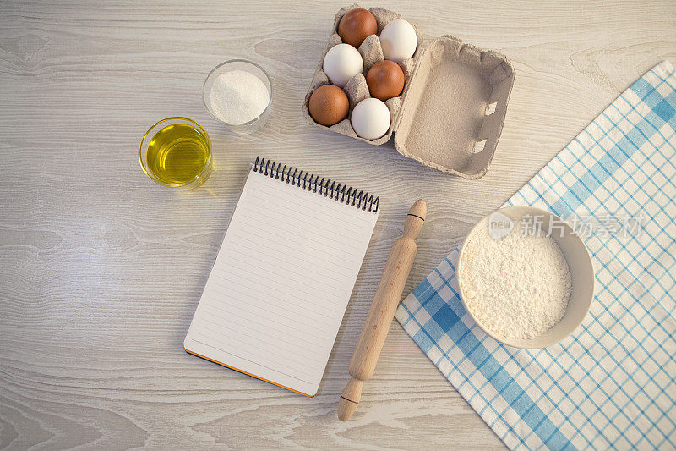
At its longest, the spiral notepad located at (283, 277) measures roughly 228 mm.
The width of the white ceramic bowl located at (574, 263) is 135 mm.
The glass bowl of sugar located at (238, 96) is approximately 78 mm in width.
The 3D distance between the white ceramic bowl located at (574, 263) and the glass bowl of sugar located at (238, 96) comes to 394 mm.
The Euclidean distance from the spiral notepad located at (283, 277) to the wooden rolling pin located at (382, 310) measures 116 mm.
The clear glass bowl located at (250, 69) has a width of 80 mm.
